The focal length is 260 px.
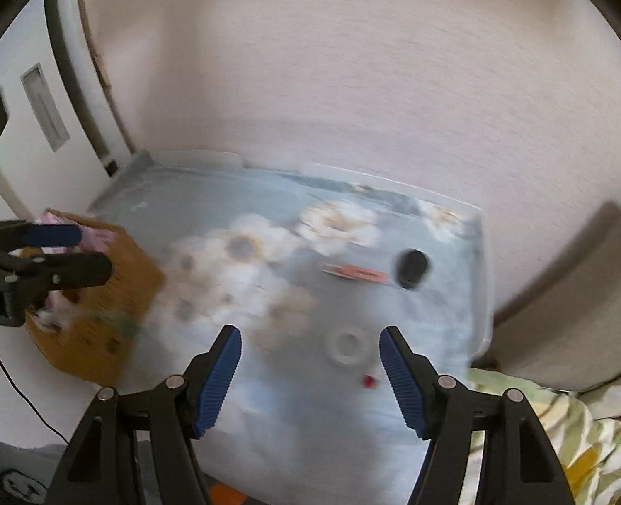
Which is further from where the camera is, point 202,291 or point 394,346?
point 202,291

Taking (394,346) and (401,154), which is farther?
(401,154)

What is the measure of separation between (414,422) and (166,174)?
1.684ft

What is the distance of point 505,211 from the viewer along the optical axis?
0.253m

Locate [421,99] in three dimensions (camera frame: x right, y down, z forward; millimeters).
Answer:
(118, -164, 219)

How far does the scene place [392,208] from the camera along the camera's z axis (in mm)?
334

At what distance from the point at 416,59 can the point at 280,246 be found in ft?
0.866

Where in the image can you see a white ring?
(347, 342)

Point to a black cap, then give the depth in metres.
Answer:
(411, 268), 0.246 metres

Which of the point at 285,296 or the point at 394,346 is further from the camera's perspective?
the point at 285,296

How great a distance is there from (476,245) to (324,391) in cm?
25.9

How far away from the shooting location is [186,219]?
1.130 ft

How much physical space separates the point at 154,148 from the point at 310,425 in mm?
573

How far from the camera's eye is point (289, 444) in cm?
17.9

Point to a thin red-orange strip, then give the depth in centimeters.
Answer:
[356,272], 27.4 centimeters

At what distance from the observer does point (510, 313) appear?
37.2 cm

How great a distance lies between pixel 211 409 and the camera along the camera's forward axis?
0.228 ft

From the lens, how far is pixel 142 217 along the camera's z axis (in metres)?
0.353

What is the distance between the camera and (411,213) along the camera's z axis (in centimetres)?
32.7

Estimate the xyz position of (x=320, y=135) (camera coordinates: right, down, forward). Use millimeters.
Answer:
(14, -159, 320)
